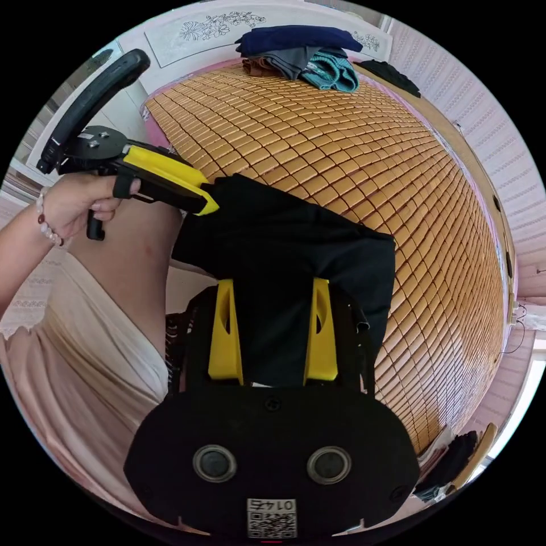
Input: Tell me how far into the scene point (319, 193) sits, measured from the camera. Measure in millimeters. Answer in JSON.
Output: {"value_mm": 232}
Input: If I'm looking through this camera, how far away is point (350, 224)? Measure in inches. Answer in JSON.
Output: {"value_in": 8.3}
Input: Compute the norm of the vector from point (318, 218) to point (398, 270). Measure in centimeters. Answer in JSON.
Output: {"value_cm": 16.8}
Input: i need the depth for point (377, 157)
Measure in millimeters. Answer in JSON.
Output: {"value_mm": 243}
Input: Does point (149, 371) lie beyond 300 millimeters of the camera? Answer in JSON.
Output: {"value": false}
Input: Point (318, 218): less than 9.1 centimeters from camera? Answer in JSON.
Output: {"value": false}
